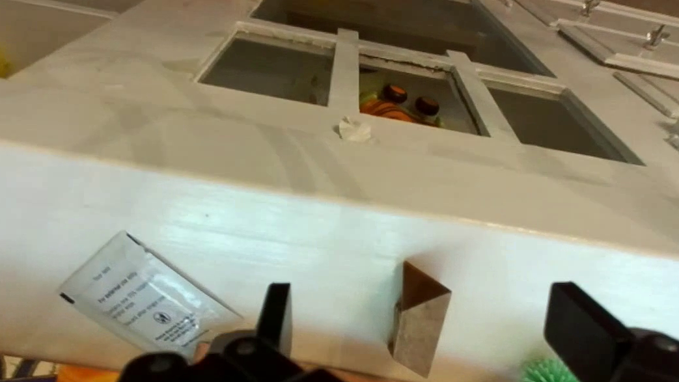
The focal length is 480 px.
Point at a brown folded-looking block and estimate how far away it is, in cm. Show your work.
Position in the image: (425, 295)
Opposite edges: (395, 315), (443, 324)
Span in the image = sqrt((443 - 395)^2 + (324 - 315)^2) = 49 px
True span ≈ 2.3 cm
Depth = focal length * true span / span in the image = 480 * 2.3 / 49 = 22.5 cm
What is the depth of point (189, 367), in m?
0.11
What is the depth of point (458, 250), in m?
0.22
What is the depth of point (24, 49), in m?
0.55
